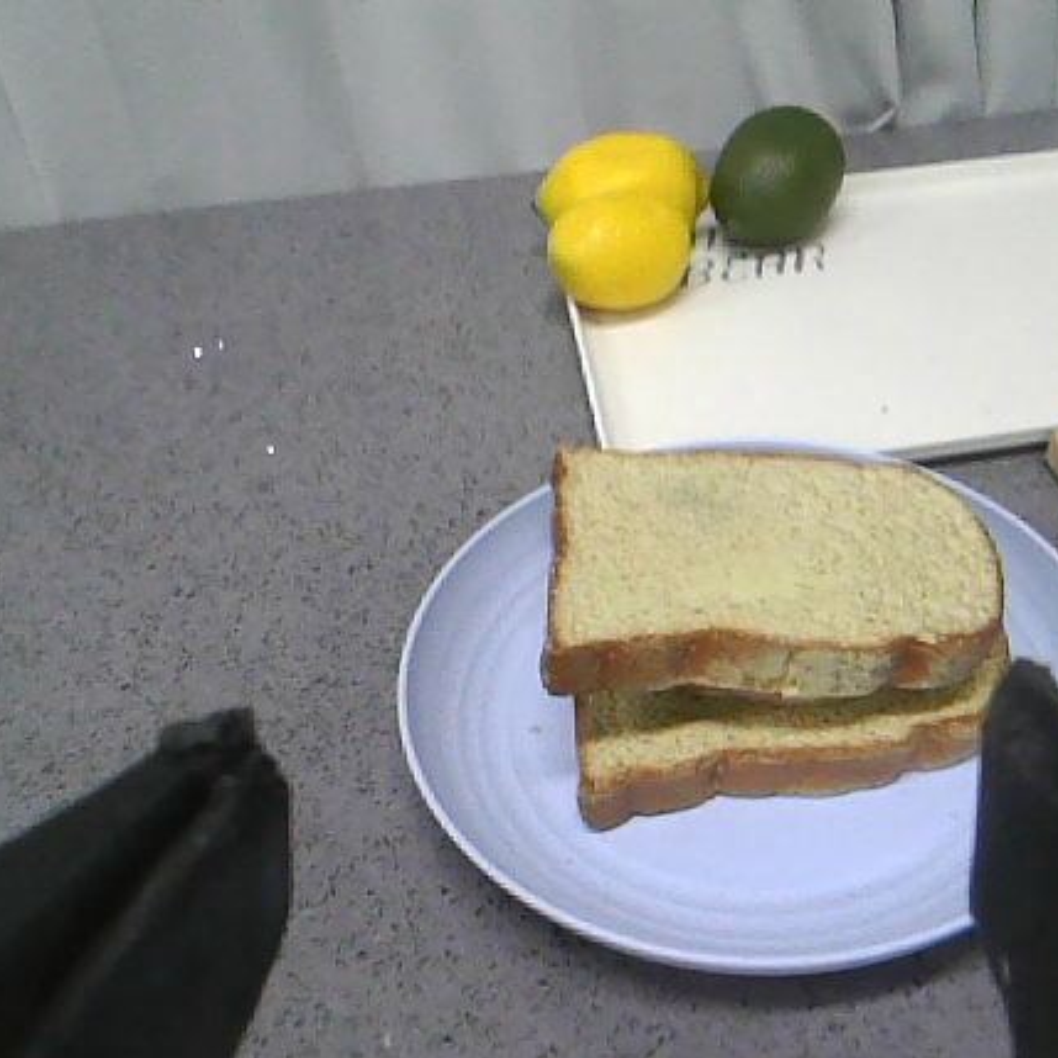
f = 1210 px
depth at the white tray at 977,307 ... 59 cm.
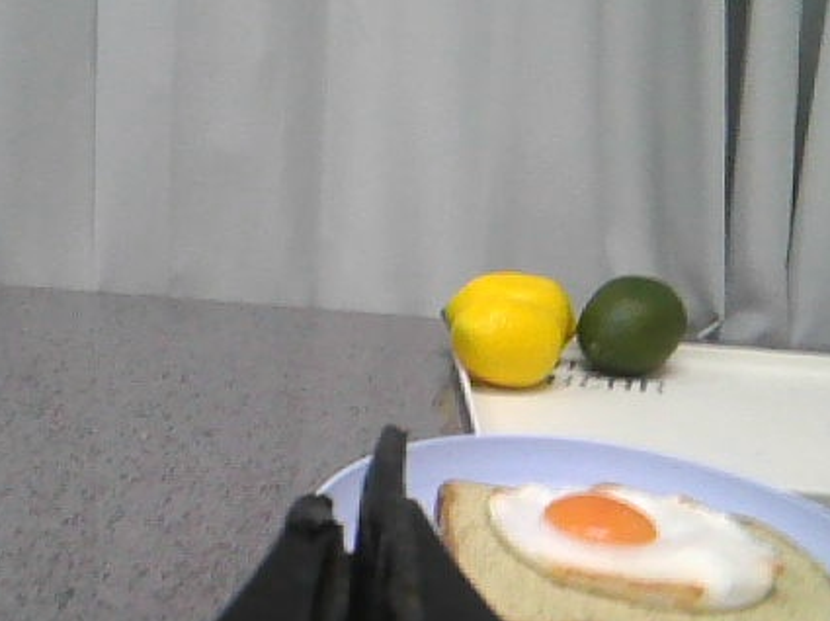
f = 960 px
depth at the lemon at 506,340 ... 59 cm.
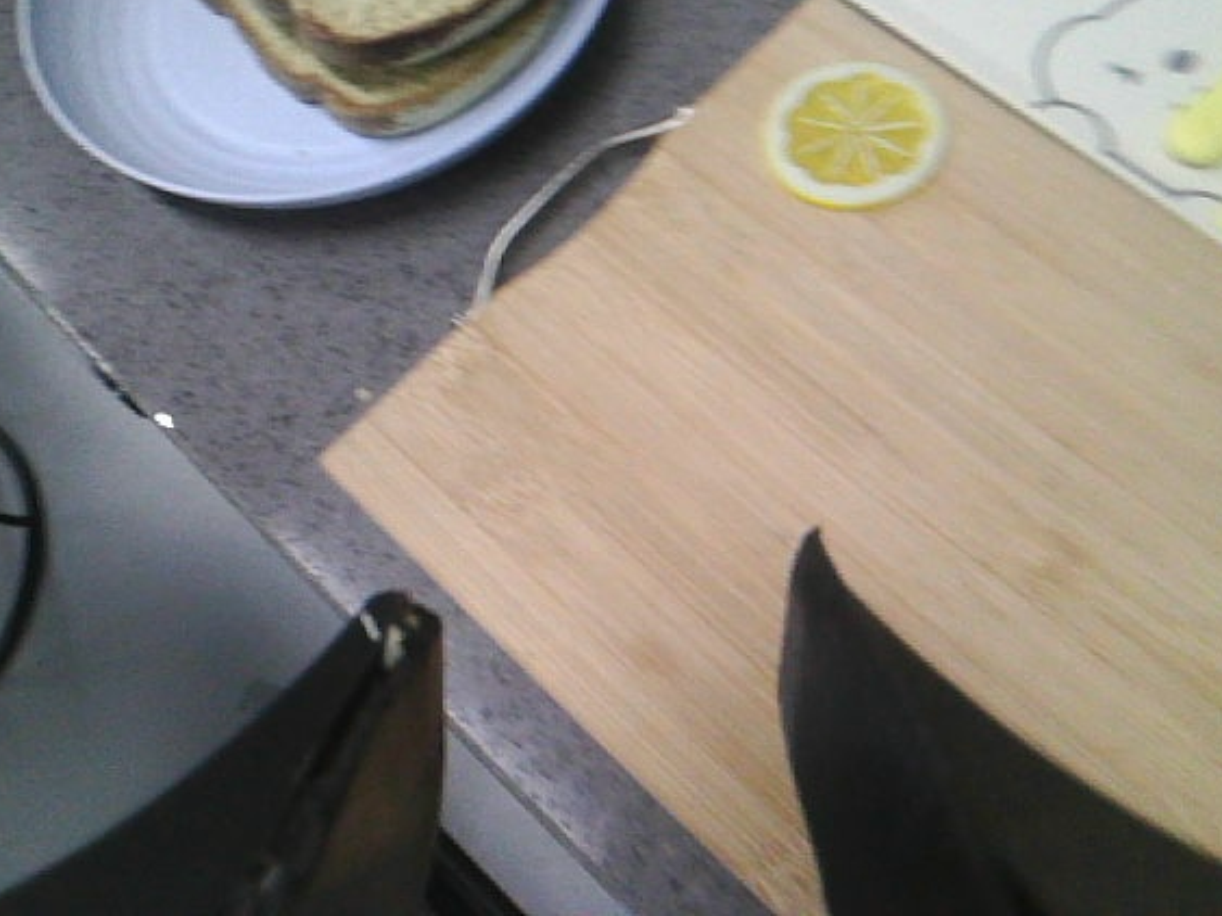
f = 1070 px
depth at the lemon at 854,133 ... 35 cm.
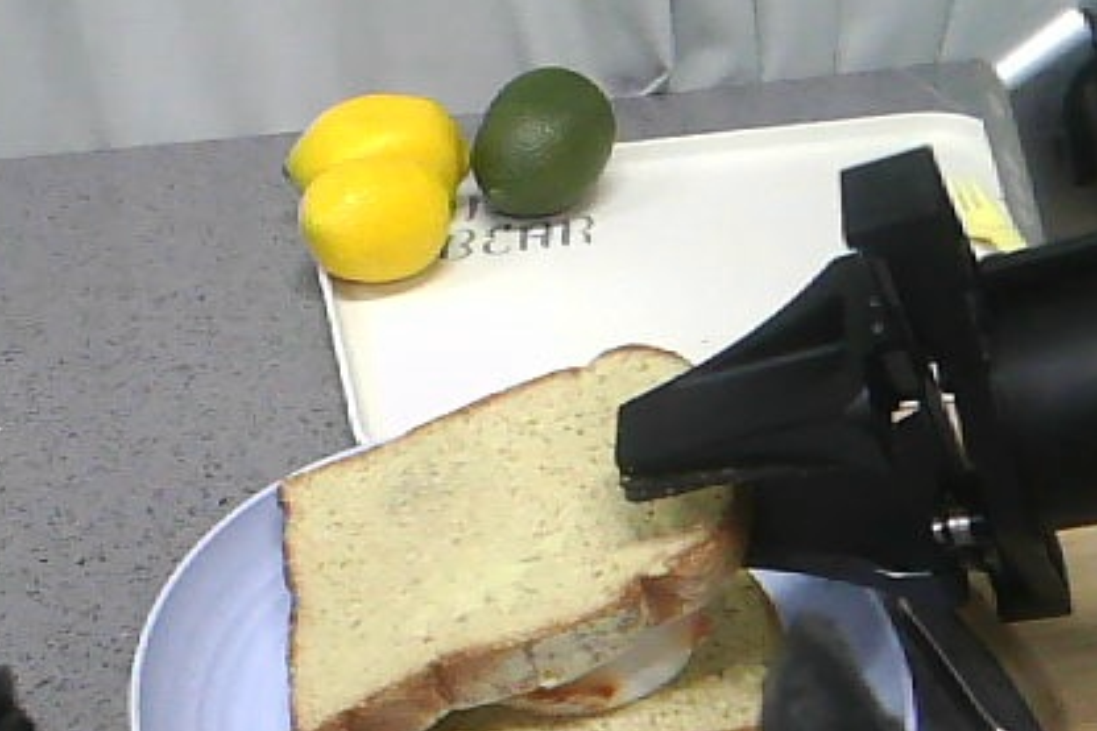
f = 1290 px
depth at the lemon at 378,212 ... 58 cm.
